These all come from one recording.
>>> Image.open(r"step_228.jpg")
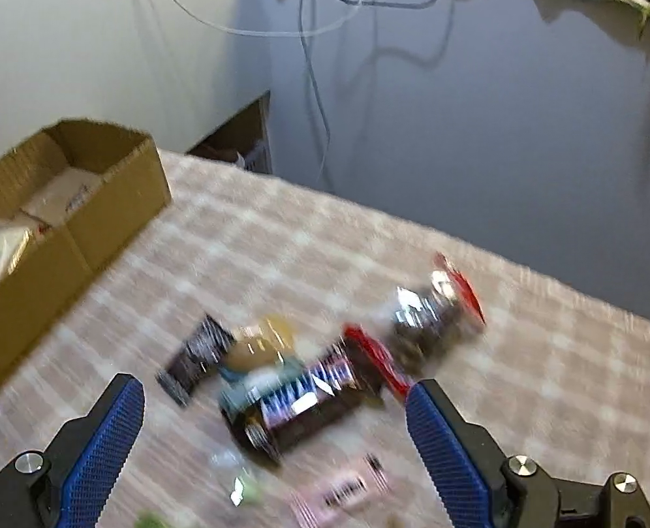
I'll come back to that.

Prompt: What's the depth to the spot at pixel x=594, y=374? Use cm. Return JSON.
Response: {"result_cm": 21.1}

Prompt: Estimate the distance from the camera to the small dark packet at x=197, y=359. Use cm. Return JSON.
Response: {"result_cm": 21.1}

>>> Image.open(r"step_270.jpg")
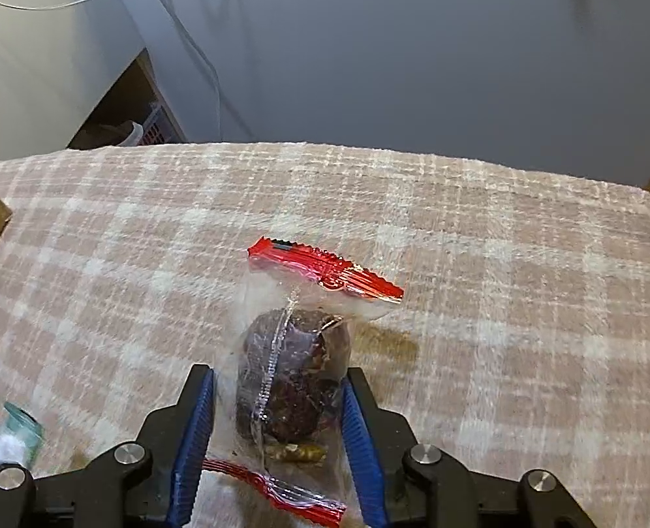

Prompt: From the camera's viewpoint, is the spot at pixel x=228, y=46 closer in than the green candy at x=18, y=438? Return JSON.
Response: {"result": false}

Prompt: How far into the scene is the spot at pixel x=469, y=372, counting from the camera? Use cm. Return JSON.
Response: {"result_cm": 14.0}

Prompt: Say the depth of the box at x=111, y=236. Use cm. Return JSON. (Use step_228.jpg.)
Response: {"result_cm": 26.9}

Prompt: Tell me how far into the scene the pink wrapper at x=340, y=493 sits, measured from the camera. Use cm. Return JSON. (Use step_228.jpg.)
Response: {"result_cm": 17.4}

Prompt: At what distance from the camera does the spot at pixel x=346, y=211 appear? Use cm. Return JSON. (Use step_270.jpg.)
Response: {"result_cm": 18.4}

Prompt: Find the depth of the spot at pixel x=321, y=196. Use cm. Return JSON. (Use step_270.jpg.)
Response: {"result_cm": 19.1}

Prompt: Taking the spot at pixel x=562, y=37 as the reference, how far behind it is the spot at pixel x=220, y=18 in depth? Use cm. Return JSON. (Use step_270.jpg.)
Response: {"result_cm": 11.5}

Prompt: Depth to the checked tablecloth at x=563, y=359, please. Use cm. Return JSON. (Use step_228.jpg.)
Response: {"result_cm": 22.0}

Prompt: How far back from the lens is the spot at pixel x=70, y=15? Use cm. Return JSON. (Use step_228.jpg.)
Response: {"result_cm": 32.9}

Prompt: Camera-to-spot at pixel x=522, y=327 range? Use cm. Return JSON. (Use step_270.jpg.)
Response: {"result_cm": 14.4}

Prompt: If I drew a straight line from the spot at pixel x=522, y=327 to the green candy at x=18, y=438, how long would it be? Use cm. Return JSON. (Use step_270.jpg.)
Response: {"result_cm": 19.5}

